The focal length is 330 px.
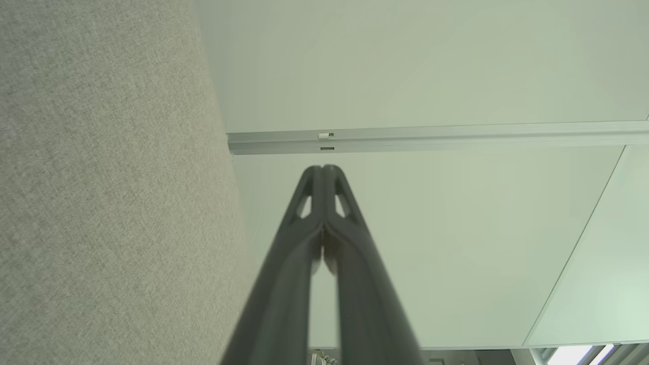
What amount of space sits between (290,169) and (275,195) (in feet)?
0.340

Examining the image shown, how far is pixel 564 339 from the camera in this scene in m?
1.220

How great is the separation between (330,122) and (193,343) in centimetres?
55.0

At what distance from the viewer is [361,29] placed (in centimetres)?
60.7

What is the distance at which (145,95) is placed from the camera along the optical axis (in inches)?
8.74

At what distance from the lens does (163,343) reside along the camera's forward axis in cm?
24.8

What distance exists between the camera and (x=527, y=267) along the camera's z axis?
1.003m

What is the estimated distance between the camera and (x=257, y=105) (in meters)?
0.735

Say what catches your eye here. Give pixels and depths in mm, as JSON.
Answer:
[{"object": "metal rail", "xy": [453, 134], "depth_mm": 748}]

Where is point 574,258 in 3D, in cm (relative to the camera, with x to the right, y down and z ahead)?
(72.2, 21.9, 96.8)

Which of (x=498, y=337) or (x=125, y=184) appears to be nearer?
(x=125, y=184)

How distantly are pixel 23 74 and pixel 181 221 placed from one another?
0.164m

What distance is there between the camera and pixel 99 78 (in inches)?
6.95

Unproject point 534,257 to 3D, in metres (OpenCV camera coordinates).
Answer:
(0.609, 0.215, 0.976)

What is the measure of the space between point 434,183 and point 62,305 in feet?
2.620

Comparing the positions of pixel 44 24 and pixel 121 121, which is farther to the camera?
pixel 121 121

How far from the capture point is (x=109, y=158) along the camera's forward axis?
18.7cm

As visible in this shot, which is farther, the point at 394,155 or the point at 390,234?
the point at 390,234
